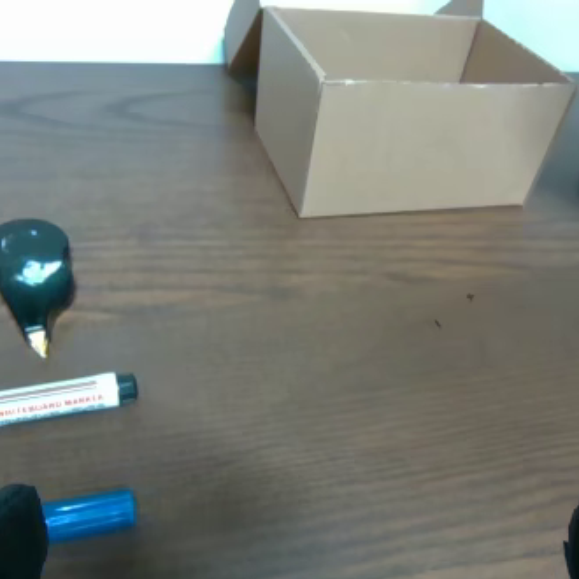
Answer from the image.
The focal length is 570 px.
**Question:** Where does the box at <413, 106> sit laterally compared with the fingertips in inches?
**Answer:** Right: 2.7 in.

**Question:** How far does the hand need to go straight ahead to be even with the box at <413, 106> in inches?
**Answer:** About 12.0 in.

